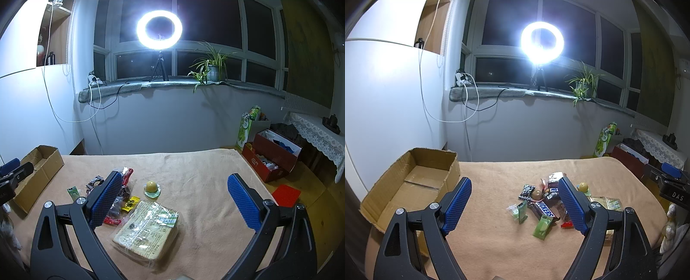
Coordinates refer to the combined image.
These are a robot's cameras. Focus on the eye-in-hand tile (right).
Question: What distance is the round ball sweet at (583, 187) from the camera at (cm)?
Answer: 30.4 centimeters

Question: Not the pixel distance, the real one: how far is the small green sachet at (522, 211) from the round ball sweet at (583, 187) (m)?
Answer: 0.186 meters

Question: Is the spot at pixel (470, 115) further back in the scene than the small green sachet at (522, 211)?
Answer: yes

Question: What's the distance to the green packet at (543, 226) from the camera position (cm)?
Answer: 20.3 centimeters

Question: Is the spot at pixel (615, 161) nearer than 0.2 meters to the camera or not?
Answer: no

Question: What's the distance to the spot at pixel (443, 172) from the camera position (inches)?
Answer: 12.8 inches

